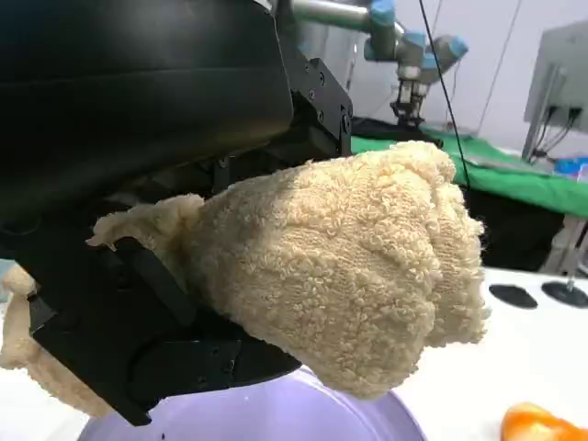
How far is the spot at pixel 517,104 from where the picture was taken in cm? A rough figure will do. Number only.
176
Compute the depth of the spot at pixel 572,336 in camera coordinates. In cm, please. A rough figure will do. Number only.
38
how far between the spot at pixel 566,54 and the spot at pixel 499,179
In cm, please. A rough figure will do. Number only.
75
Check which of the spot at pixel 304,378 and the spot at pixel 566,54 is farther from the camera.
spot at pixel 566,54
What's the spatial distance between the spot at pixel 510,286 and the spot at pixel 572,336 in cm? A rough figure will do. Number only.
11
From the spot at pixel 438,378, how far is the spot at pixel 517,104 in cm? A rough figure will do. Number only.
188
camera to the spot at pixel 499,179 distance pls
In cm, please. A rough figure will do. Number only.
78
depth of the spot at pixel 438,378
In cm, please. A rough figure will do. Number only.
30
